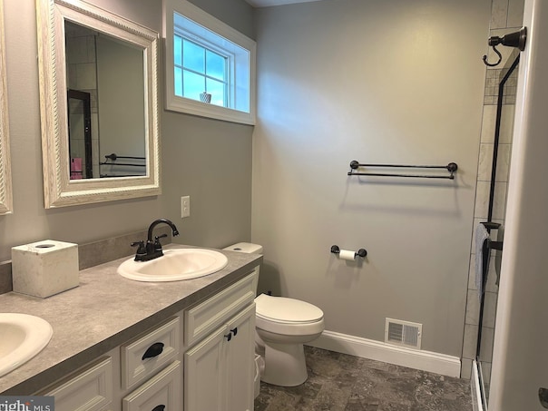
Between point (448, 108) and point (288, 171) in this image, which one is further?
point (288, 171)

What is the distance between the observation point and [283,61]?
2.83 metres

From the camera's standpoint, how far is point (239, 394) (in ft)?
6.10

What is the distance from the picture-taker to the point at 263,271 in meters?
3.08

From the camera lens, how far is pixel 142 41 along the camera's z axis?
1876 millimetres

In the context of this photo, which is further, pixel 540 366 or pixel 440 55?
pixel 440 55

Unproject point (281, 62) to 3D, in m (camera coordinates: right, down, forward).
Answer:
(0.06, -1.03, 2.83)

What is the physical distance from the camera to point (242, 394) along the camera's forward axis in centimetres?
190

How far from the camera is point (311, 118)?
278 cm

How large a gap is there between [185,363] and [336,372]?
148 cm

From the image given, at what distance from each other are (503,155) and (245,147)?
163cm

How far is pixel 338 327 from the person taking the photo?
2882mm

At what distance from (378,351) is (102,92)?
2.35 m

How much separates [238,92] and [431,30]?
1.33 metres

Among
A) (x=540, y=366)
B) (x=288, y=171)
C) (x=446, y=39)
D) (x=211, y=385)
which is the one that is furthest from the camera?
(x=288, y=171)

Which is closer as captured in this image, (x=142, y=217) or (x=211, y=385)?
(x=211, y=385)

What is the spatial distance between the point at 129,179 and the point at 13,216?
55 cm

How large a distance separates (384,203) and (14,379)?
2.25 meters

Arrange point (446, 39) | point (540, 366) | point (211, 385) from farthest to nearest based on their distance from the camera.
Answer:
1. point (446, 39)
2. point (211, 385)
3. point (540, 366)

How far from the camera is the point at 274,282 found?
305cm

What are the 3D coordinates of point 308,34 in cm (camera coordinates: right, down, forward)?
(23, -118, 273)

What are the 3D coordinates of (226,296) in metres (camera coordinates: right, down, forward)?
(-0.20, 0.38, 1.65)

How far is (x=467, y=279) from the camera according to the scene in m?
2.52
